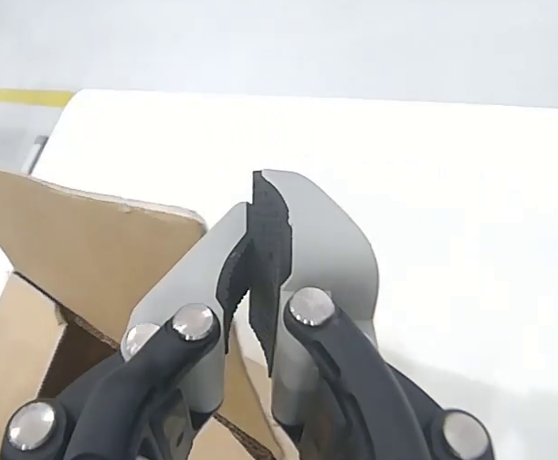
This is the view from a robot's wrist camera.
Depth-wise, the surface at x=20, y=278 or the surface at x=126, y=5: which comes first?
The surface at x=20, y=278
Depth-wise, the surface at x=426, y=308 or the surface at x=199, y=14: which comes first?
The surface at x=426, y=308
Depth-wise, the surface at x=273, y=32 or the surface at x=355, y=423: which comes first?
The surface at x=355, y=423
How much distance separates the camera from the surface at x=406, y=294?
13.3 inches
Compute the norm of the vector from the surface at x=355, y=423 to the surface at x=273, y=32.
61.4 inches
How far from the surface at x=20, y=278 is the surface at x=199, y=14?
66.9 inches
